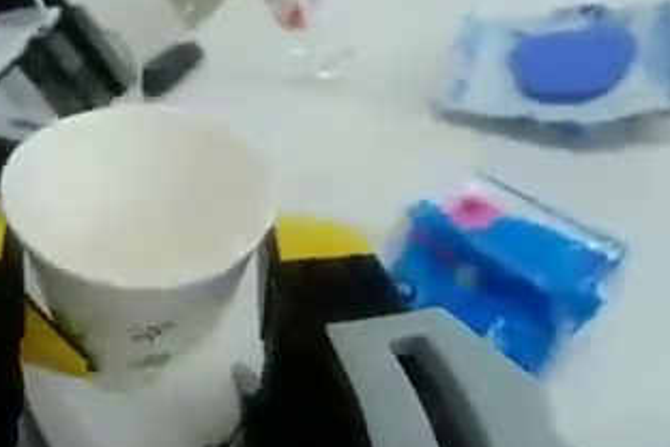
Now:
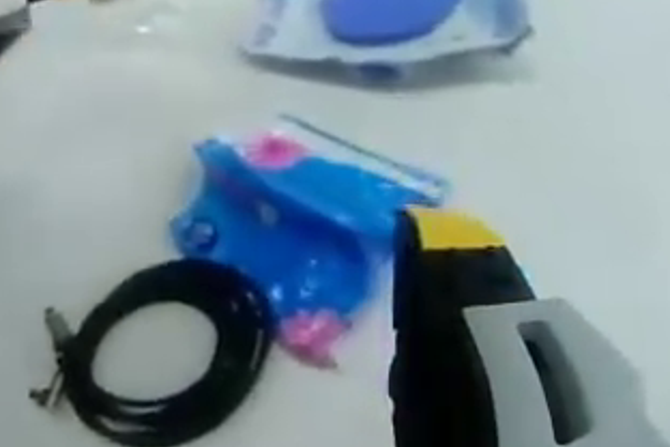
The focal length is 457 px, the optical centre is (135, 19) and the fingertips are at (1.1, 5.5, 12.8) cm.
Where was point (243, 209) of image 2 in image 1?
[445, 270]
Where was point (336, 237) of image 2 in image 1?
[529, 298]
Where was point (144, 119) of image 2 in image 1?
[340, 173]
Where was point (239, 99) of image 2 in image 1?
[435, 155]
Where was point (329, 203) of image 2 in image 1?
[528, 265]
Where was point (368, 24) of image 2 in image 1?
[555, 81]
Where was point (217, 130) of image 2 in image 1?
[422, 189]
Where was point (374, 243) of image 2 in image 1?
[562, 304]
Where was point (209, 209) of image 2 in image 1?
[410, 269]
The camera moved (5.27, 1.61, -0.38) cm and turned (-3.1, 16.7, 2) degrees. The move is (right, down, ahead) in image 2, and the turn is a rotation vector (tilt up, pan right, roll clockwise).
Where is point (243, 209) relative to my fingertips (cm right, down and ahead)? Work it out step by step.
In image 1: (445, 270)
Lens distortion: too large to triangulate
Depth: about 22.2 cm
Right of the camera: about 5.7 cm
Down from the camera: about 10.0 cm
From the fingertips = (right, down, depth) - fingertips = (5.7, 10.0, 22.2) - (1.1, 5.5, 12.8) = (4.6, 4.5, 9.4) cm
Would the fingertips close on that exact spot? no
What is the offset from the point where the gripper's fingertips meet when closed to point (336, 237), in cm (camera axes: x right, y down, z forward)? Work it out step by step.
In image 1: (529, 298)
Lens distortion: too large to triangulate
Depth: about 17.4 cm
Right of the camera: about 9.0 cm
Down from the camera: about 9.8 cm
From the fingertips = (right, down, depth) - fingertips = (9.0, 9.8, 17.4) - (1.1, 5.5, 12.8) = (7.9, 4.3, 4.6) cm
Would the fingertips close on that exact spot? no
